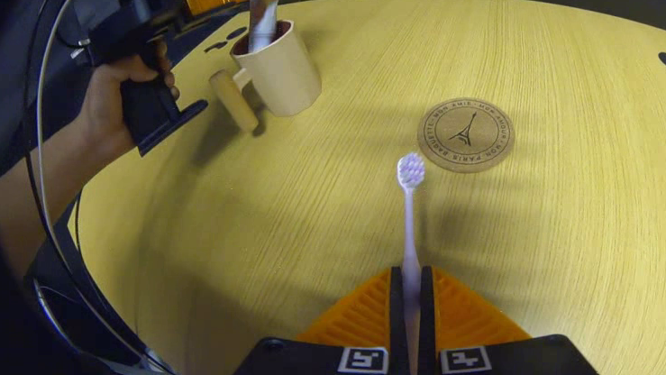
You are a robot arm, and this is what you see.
Input: From the viewpoint of this shot, is the cup under 100 millimeters away?
Output: No
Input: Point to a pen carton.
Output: I don't see a pen carton.
Input: Compute the depth of pixel column 460, row 215 in camera coordinates.
Output: 205 millimeters
Input: Next: pixel column 302, row 222 or pixel column 360, row 56, which is closer to the camera?
Output: Pixel column 302, row 222
